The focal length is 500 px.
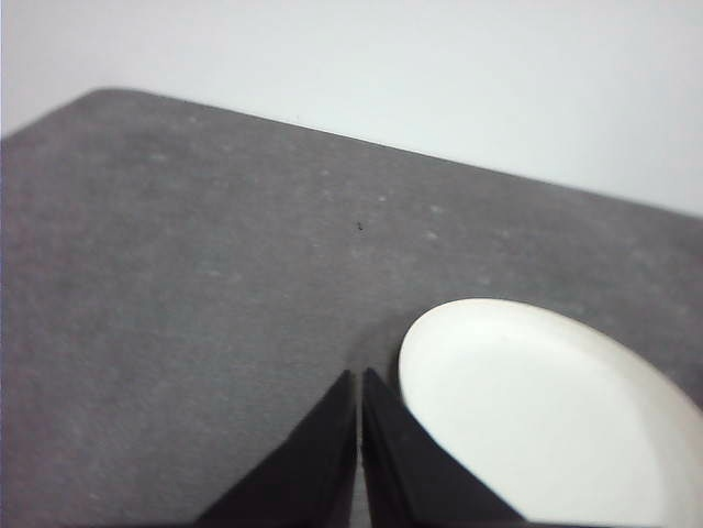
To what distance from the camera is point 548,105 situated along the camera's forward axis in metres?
0.694

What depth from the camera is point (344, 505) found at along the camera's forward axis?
100 mm

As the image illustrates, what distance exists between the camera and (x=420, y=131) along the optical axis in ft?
2.324

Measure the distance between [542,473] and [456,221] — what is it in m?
0.322

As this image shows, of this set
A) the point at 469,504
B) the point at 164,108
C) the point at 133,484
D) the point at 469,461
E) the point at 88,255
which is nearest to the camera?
the point at 469,504

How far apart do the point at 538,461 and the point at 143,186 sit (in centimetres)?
37.9

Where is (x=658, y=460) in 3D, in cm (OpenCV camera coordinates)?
(18.4, 12.0, 30.8)

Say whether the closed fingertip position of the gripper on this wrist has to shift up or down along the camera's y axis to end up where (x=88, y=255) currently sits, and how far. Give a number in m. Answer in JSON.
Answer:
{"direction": "up", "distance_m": 0.036}

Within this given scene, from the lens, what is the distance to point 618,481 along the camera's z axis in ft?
0.936

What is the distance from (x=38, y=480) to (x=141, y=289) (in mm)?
139

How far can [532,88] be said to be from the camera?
0.682m

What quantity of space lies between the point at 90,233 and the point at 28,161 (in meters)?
0.129

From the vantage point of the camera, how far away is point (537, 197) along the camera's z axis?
2.285 ft

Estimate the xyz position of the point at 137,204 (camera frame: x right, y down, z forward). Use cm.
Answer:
(-18.5, -5.0, 41.7)

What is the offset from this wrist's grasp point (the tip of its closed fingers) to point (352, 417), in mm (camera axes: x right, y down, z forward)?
(-3, 0, -25)

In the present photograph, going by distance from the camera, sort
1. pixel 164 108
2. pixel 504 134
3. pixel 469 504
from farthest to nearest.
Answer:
pixel 504 134 > pixel 164 108 > pixel 469 504

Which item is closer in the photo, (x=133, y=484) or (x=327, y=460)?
(x=327, y=460)

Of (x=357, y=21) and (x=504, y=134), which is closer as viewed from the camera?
(x=357, y=21)

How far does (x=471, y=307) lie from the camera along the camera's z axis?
0.365 meters

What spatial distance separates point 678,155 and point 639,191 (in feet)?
0.230

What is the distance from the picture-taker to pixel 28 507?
19.8 cm

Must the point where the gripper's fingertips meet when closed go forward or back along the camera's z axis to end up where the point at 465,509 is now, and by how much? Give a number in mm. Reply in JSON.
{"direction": "back", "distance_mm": 54}

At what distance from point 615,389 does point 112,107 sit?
59.3 centimetres

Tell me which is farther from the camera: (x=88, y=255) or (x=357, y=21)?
(x=357, y=21)

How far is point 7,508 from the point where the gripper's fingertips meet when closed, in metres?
0.171

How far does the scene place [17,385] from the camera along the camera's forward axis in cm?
24.3

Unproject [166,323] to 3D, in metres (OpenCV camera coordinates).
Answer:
(-0.118, 0.036, 0.305)
